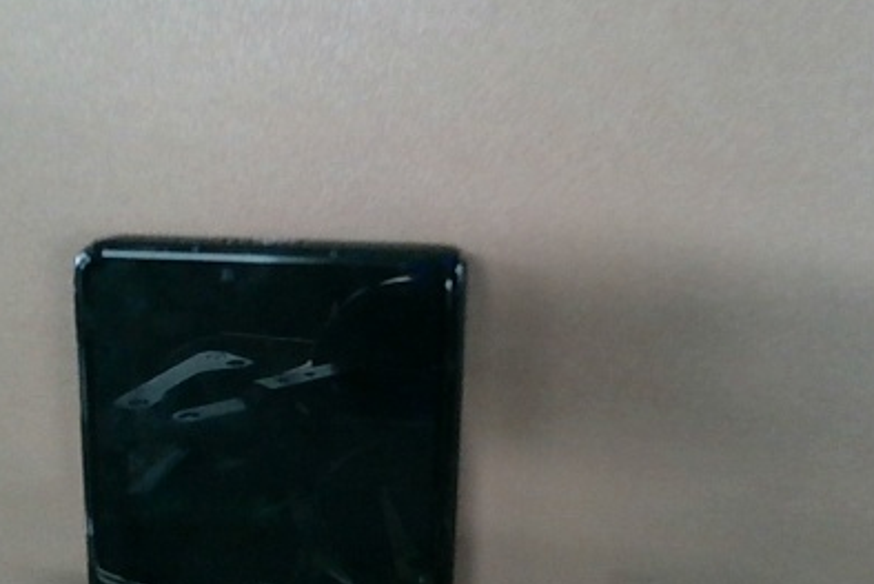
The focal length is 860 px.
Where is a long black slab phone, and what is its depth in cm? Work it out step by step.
Pixel: (267, 534)
Edge pixels: (87, 541), (453, 541)
Span in the image = 453 - 87 = 366 px
True span ≈ 7.2 cm
Distance from the camera = focal length · true span / span in the image = 860 · 7.2 / 366 = 16.9 cm
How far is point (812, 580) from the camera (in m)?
0.168
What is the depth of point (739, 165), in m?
0.153
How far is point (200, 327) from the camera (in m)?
0.157
